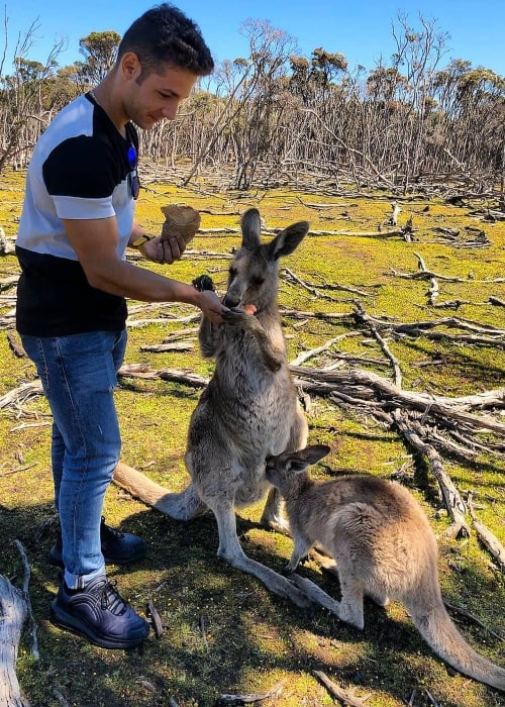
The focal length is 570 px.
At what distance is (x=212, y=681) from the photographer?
6.27 feet

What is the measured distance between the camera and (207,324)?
2.84 metres

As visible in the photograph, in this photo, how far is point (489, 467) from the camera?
3.38 meters

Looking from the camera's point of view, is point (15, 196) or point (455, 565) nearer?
point (455, 565)

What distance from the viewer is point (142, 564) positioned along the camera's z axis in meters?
2.49

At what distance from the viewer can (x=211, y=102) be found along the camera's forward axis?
88.1ft

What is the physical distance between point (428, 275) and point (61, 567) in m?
6.18

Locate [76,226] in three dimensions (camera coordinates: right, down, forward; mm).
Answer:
(-485, -349, 1583)

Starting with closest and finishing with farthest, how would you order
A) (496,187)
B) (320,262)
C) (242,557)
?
(242,557) < (320,262) < (496,187)

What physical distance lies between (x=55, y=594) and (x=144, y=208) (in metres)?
10.6

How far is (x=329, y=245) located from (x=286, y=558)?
7.35 meters

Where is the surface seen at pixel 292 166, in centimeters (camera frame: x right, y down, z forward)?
(144, -676, 2073)

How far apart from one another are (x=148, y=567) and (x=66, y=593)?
460mm

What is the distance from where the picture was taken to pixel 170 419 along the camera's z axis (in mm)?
3875

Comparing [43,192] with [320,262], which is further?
[320,262]

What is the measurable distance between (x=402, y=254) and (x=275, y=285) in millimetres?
6401

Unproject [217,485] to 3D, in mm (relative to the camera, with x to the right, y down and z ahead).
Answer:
(-158, 597, 2605)

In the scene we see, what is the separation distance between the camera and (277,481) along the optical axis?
267cm

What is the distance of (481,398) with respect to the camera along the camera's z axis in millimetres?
3928

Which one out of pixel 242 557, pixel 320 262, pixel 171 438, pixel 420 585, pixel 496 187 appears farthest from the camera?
pixel 496 187

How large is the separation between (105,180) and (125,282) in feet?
0.97

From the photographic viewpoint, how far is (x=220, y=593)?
2.35 meters

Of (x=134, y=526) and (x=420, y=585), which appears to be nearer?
(x=420, y=585)
